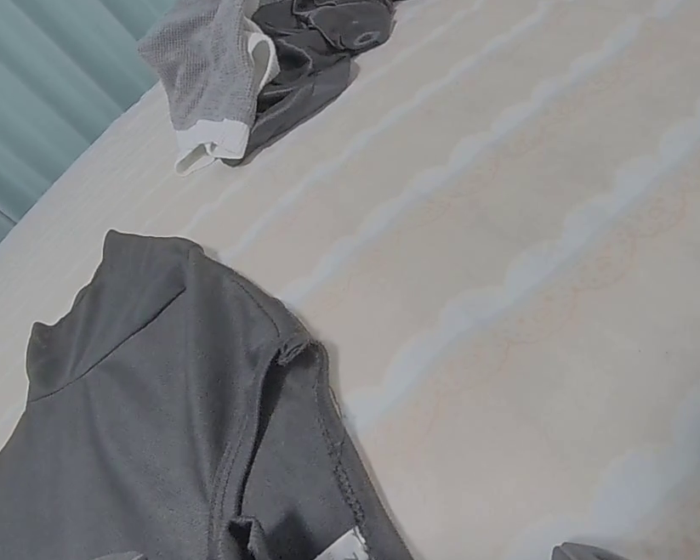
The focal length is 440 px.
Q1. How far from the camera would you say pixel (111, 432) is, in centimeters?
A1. 21.0

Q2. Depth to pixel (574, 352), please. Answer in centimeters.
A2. 12.4

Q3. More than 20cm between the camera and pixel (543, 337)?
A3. no

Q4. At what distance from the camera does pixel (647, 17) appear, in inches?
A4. 8.3

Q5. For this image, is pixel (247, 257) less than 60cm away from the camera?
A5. yes

